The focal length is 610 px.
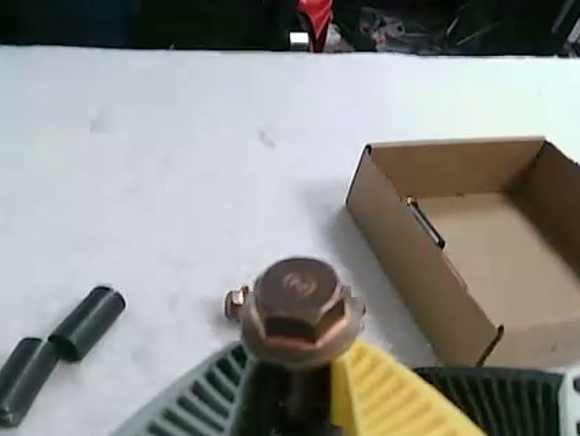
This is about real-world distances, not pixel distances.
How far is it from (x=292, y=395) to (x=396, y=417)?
1.07 inches

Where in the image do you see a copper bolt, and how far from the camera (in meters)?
[298,315], 0.105 meters

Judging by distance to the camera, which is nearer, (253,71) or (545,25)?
(253,71)

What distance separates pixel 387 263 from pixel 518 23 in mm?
1943

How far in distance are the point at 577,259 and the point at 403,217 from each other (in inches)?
5.97

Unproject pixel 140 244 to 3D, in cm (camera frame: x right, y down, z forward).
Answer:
(-8.1, 1.4, 34.2)

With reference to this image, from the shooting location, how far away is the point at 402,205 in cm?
34.4

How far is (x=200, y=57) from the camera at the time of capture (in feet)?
1.68

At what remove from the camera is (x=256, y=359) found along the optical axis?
0.11 meters

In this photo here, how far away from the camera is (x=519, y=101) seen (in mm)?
575

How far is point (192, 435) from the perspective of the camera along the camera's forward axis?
9.2 cm

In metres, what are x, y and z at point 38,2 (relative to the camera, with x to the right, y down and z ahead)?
(-0.194, -0.168, 0.492)

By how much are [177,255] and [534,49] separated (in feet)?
6.76

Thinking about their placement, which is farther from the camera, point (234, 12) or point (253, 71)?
point (234, 12)

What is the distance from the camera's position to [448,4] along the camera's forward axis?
236.1 centimetres

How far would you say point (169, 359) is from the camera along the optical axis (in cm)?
29.2

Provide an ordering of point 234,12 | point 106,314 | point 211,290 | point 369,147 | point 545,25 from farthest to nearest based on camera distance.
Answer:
1. point 545,25
2. point 234,12
3. point 369,147
4. point 211,290
5. point 106,314

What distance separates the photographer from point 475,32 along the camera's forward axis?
82.73 inches
